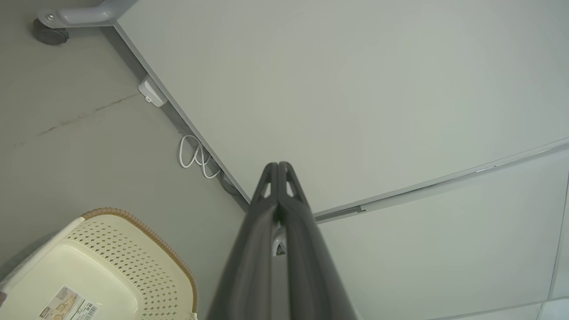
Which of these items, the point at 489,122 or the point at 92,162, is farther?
the point at 489,122

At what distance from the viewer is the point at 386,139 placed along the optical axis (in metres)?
0.735

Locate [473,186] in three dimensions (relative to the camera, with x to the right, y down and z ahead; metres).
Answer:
(0.712, 0.123, 0.792)

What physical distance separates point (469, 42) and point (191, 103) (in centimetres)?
83.9

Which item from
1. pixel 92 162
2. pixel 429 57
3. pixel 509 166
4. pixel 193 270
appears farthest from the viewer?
pixel 509 166

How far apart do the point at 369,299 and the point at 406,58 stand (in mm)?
1321

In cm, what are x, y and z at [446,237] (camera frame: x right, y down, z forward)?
(71.9, 37.0, 93.5)

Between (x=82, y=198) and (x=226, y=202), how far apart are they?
51.6 centimetres

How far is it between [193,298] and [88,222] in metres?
0.249

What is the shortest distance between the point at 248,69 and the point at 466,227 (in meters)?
1.085

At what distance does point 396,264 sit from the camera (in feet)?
3.496

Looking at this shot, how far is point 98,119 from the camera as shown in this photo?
54.6cm

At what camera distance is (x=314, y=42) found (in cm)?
60.0

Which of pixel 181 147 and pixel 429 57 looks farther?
pixel 181 147

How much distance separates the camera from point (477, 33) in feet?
1.796

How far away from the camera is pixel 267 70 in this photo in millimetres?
651

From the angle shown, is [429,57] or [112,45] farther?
[112,45]

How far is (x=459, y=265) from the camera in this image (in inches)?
40.24

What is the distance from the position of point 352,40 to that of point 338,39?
0.131 ft

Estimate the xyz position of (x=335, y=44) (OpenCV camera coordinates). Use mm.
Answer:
(142, -305, 599)

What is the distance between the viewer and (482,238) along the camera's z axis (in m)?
0.915

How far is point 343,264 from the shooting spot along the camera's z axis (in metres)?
1.112

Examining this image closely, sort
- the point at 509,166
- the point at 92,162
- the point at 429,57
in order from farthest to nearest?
the point at 509,166
the point at 429,57
the point at 92,162
